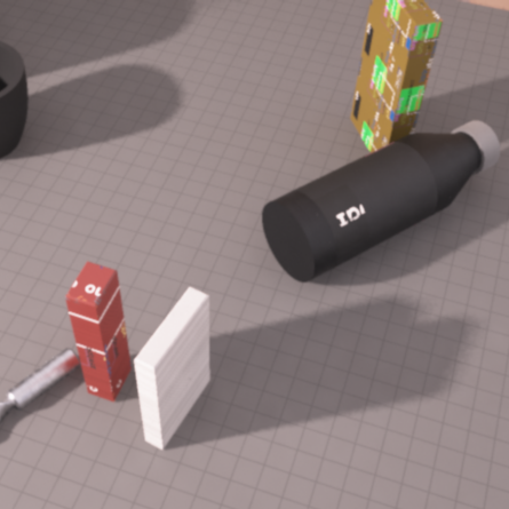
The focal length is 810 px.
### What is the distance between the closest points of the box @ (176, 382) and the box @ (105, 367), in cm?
2.5 cm

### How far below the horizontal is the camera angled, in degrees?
50°

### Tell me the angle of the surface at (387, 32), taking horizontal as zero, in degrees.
90°

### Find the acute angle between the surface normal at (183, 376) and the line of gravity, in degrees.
90°

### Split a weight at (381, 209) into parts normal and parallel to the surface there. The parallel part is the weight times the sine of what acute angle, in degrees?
51°

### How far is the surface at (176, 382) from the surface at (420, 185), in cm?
18.1 cm

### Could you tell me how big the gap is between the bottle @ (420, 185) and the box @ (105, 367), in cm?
10.5 cm

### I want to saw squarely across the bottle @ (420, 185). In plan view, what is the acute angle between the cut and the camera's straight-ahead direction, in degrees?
35°

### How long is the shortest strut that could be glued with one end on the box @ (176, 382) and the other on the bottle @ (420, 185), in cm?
7.7 cm

